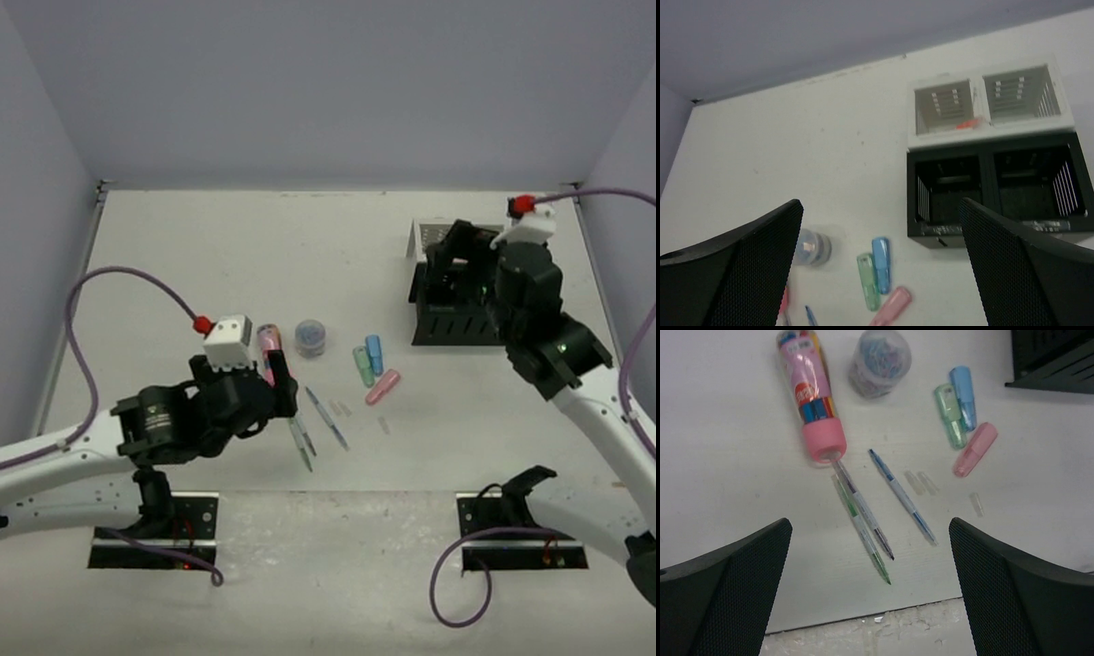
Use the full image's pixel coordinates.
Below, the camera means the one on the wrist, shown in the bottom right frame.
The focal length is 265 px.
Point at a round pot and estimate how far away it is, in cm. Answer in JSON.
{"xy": [879, 360], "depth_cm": 27.3}
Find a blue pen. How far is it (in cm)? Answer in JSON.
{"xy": [903, 496], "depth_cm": 32.4}
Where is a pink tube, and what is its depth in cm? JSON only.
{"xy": [810, 391], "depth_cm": 26.2}
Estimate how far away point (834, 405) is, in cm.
27.8
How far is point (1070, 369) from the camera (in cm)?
32.9
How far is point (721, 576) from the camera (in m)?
0.086
